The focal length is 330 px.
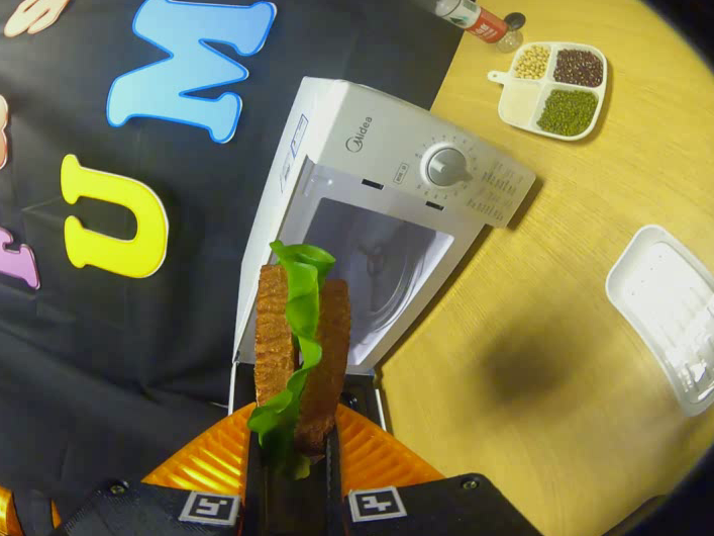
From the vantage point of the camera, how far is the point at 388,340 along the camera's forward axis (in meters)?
0.484

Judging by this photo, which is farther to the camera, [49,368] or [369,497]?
[49,368]

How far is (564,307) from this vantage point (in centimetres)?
26.6

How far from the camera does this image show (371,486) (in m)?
0.071

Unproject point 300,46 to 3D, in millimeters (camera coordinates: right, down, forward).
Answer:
(-74, -452, 448)

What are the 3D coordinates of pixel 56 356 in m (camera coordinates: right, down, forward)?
(-0.940, 0.334, 0.662)

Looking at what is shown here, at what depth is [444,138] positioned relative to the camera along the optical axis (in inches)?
9.81

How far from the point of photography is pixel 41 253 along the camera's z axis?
1.803ft

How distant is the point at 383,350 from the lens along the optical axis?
500 millimetres

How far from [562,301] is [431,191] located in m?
0.176

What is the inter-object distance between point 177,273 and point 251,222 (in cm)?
23.9

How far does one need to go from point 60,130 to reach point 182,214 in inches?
15.04

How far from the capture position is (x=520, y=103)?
0.312 m

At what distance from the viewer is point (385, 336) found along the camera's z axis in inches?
18.68

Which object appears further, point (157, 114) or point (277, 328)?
point (157, 114)

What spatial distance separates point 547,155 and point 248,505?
0.402m

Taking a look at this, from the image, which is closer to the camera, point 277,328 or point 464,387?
point 277,328

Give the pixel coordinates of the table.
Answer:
(609, 324)
